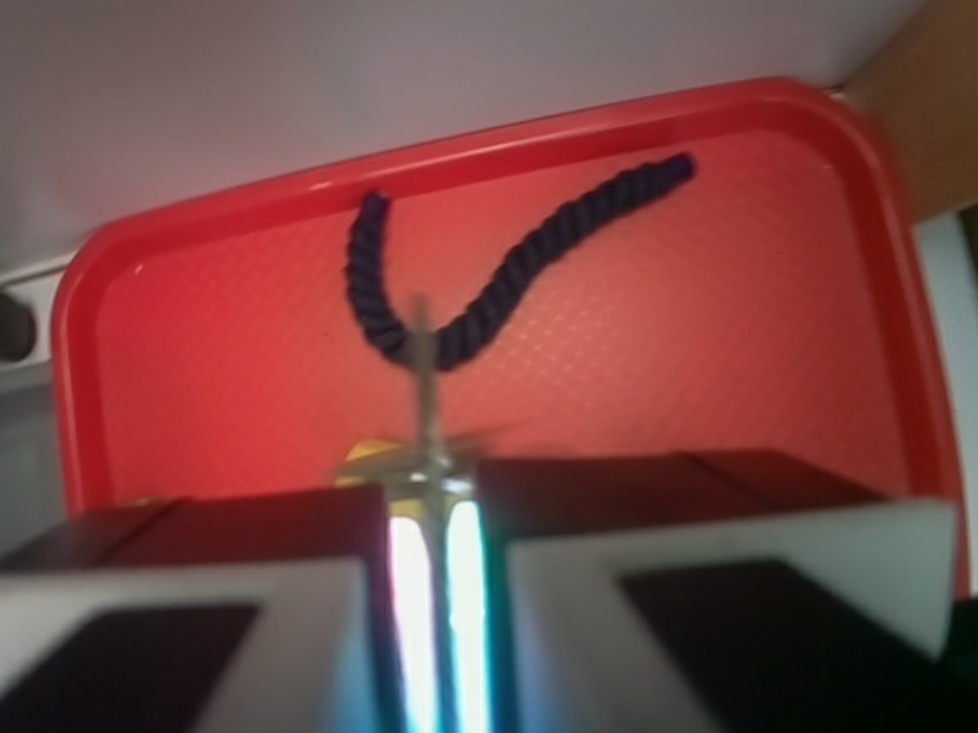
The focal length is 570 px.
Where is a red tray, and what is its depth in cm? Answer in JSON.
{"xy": [749, 312], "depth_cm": 25.0}
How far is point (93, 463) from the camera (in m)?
0.276
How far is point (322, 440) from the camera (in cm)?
26.8
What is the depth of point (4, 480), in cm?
34.9
